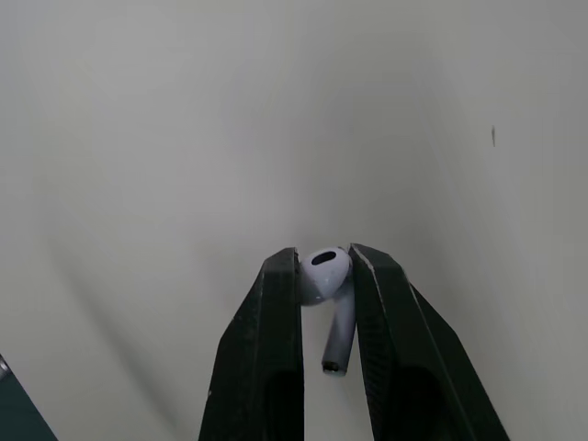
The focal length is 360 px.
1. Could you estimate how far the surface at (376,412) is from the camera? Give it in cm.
Approximately 6.9 cm.
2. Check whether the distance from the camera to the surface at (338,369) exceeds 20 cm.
nope
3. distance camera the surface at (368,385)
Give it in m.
Maybe 0.073 m.
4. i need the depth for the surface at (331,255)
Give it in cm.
That's 9.5 cm.
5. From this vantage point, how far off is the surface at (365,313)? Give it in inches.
About 3.1 in.
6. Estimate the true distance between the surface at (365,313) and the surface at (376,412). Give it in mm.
Somewhere around 19 mm.
